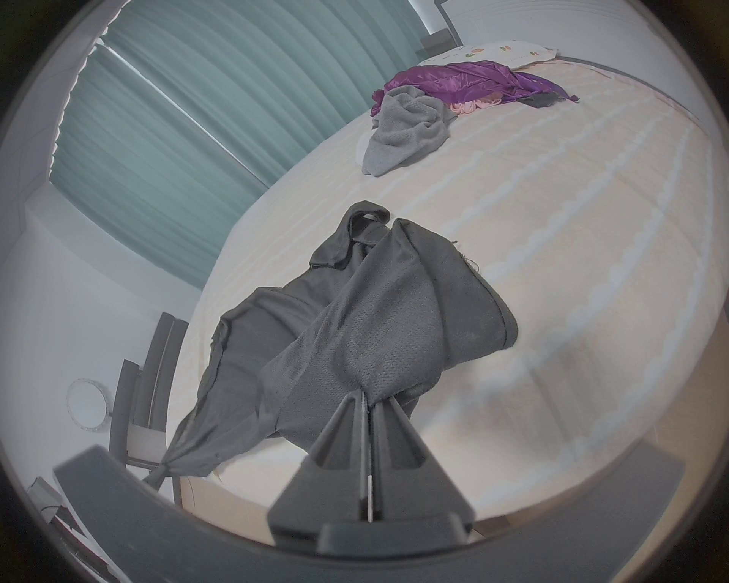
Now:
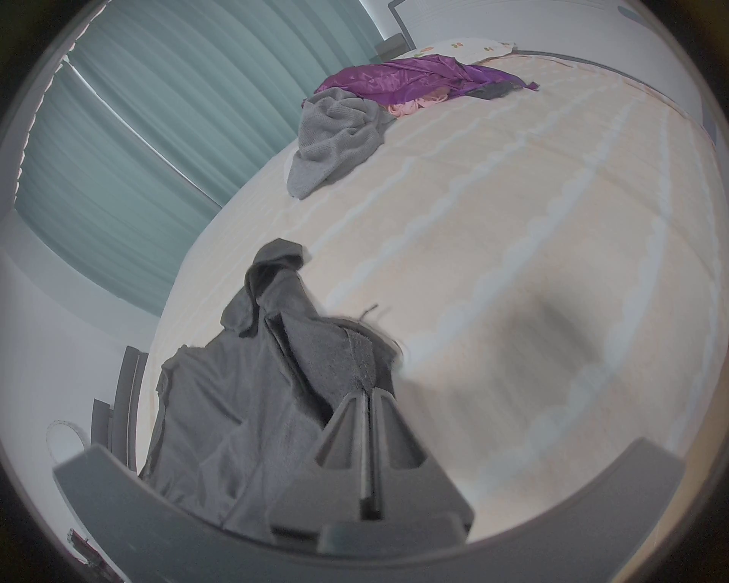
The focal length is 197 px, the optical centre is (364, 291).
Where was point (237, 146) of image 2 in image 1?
[287, 130]
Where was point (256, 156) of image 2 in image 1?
[306, 141]
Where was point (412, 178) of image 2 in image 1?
[481, 167]
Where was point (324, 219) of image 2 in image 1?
[407, 192]
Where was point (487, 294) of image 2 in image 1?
[538, 242]
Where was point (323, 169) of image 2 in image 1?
[402, 153]
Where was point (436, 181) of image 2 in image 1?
[499, 171]
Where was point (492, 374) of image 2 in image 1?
[545, 286]
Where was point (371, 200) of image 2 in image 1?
[449, 181]
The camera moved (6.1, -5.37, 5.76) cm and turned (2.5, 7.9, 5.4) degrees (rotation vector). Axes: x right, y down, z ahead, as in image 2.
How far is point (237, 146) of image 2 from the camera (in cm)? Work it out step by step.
Match in image 1: (287, 130)
Lens distortion: too large to triangulate
Depth by eye ≈ 99.3 cm
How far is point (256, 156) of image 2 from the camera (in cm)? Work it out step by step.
Match in image 1: (306, 141)
Lens distortion: too large to triangulate
Depth by eye ≈ 109.8 cm
